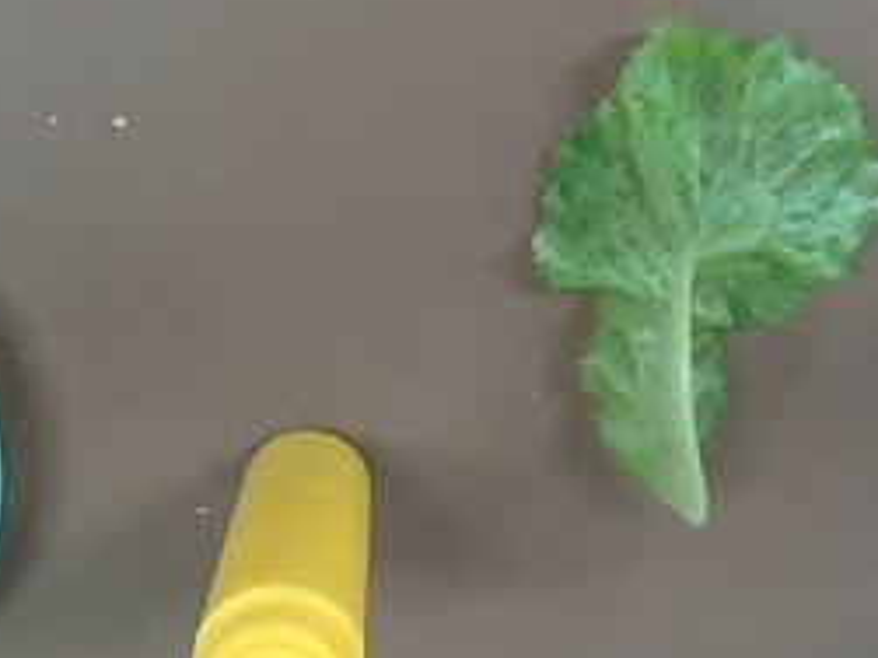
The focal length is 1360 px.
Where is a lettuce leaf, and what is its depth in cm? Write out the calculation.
Location: (722, 183)
Edge pixels: (592, 398), (795, 55)
Apparent span = sqrt((795 - 592)^2 + (398 - 55)^2) = 399 px
Physical span ≈ 13.9 cm
Depth = focal length * physical span / apparent span = 1360 * 13.9 / 399 = 47.4 cm
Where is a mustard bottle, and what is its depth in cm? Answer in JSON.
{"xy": [281, 631], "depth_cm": 36.0}
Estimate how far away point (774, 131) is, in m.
0.468
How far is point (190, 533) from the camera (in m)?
0.511
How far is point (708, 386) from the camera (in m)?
0.490
